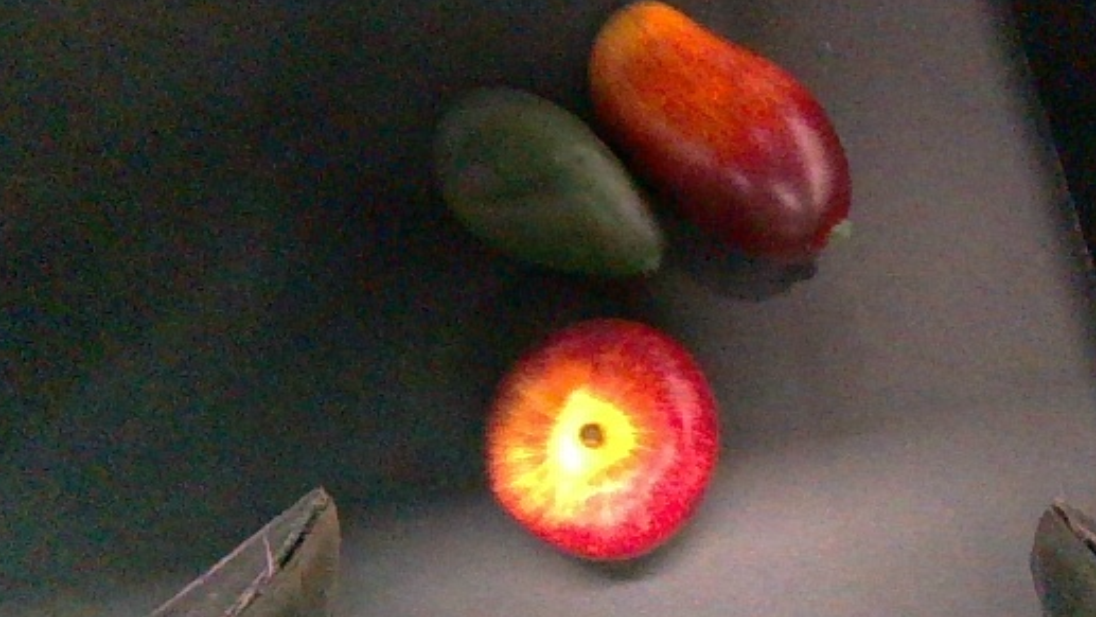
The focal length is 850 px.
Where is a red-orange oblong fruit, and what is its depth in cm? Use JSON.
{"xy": [721, 124], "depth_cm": 29.8}
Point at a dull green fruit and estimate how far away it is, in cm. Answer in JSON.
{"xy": [548, 187], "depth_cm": 30.1}
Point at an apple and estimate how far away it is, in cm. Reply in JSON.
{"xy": [598, 435], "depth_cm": 25.4}
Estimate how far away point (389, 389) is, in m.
0.332
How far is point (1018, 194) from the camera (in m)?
0.348
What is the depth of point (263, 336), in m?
0.344
